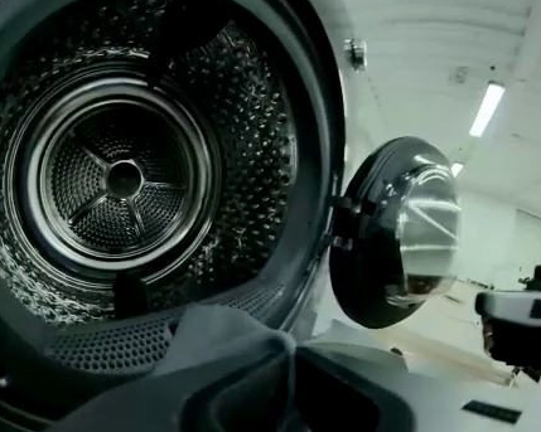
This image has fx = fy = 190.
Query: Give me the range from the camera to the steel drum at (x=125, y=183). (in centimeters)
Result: ~45.7 centimeters.
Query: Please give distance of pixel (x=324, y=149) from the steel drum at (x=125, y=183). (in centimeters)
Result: ~49.4 centimeters.
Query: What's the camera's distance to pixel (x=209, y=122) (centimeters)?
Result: ~55.8 centimeters.
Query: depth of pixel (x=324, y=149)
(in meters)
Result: ~0.283 meters.
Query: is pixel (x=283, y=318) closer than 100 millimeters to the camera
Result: No.
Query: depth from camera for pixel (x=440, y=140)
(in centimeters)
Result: ~291.5 centimeters.
